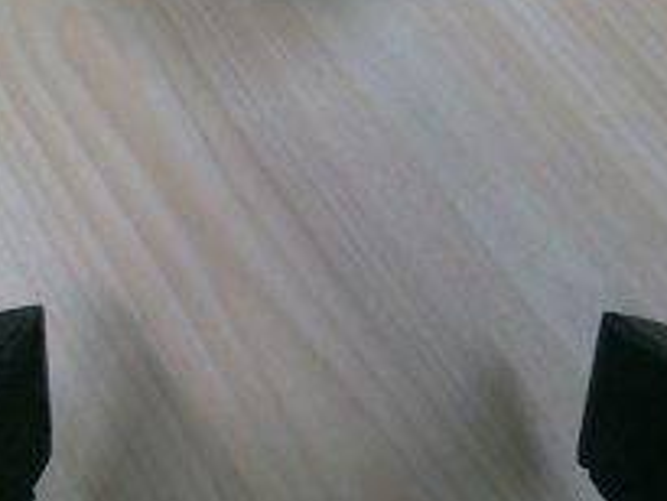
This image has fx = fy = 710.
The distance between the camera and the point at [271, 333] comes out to 5 inches.
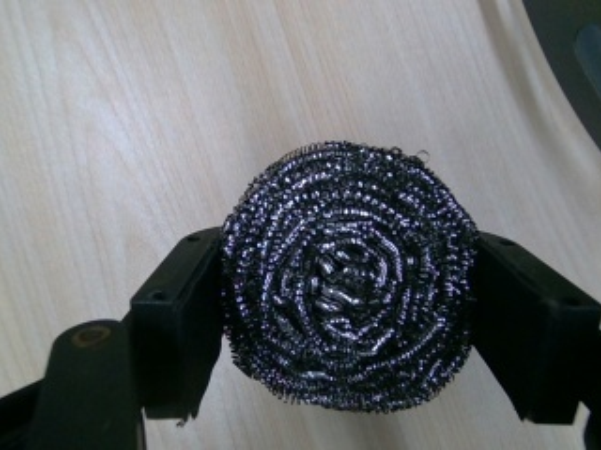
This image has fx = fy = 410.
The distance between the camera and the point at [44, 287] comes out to 6 inches.
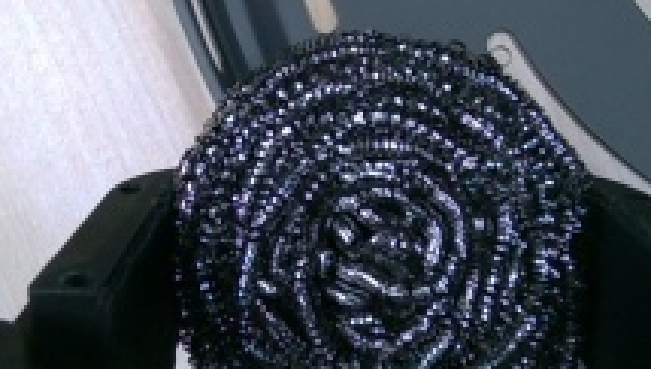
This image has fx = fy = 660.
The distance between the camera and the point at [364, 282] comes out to 3 inches.
